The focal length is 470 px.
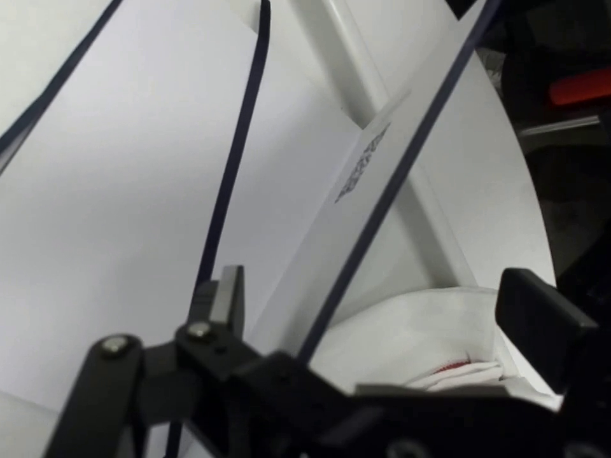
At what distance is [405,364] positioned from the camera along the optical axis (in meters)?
0.32

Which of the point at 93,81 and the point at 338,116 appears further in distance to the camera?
the point at 338,116

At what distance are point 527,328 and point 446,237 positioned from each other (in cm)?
15.9

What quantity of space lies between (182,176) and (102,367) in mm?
154

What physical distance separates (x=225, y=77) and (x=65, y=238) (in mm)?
115

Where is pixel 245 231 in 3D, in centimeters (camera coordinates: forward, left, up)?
(26.2, 3.4, -0.2)

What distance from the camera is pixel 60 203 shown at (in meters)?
0.21

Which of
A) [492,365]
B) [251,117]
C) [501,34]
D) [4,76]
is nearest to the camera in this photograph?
[4,76]

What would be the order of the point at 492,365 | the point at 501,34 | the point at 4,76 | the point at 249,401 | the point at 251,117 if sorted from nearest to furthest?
the point at 249,401 → the point at 4,76 → the point at 251,117 → the point at 492,365 → the point at 501,34

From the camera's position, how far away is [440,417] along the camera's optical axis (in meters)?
0.09

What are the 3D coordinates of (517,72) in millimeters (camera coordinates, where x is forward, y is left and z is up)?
(1369, -603, 446)

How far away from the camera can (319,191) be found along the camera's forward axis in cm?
28.5

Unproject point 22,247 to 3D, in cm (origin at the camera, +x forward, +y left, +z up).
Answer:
(20.6, 12.9, -0.8)

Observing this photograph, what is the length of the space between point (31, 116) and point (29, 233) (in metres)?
0.05

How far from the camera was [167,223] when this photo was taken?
0.778 ft

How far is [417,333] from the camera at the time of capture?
0.32 meters

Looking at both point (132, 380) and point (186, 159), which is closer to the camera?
point (132, 380)

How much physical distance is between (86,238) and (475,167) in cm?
27.0

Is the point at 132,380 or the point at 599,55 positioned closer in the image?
the point at 132,380

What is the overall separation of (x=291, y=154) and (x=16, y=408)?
7.50 inches

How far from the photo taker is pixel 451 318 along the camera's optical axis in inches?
12.81

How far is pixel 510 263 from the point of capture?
0.38 m

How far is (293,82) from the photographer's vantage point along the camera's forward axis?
268 mm
